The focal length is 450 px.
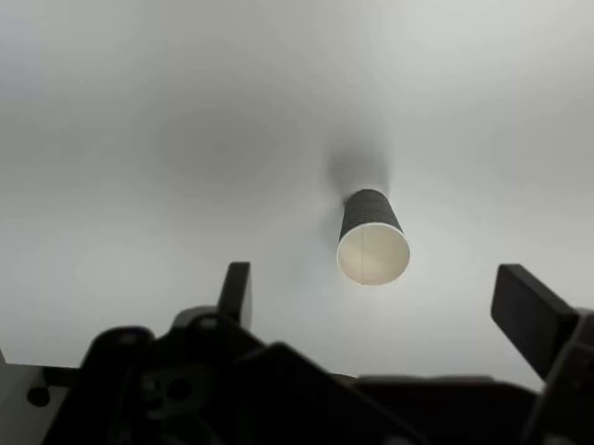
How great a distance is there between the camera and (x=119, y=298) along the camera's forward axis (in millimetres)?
770

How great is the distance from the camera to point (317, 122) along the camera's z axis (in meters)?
0.599

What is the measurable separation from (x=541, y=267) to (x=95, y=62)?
68.6cm

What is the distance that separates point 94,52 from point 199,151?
0.177 meters

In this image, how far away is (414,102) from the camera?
0.578 meters

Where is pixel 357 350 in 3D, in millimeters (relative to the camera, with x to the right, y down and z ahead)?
(104, 222, 787)

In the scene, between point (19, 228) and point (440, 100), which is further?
point (19, 228)

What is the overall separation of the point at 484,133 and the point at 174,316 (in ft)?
1.854

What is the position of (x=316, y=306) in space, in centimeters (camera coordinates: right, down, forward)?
(3.2, 13.8, 74.7)

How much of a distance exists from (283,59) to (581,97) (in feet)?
1.203

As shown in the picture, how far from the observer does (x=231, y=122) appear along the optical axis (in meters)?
0.607

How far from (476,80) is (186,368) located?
21.73 inches

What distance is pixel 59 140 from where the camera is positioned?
0.637m

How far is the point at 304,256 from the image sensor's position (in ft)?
2.301

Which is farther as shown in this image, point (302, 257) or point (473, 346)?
point (473, 346)

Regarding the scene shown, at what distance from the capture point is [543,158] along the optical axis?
0.600m

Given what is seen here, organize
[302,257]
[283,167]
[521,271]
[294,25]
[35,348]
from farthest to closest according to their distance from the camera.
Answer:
[35,348] → [302,257] → [283,167] → [294,25] → [521,271]

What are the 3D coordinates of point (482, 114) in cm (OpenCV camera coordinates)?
(23.4, -13.6, 57.8)

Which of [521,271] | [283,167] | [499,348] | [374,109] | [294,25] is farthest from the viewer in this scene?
[499,348]

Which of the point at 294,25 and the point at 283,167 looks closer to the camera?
the point at 294,25

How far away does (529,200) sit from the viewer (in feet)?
2.067

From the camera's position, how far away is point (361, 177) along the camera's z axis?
0.631 m

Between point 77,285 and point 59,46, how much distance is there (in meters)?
0.391
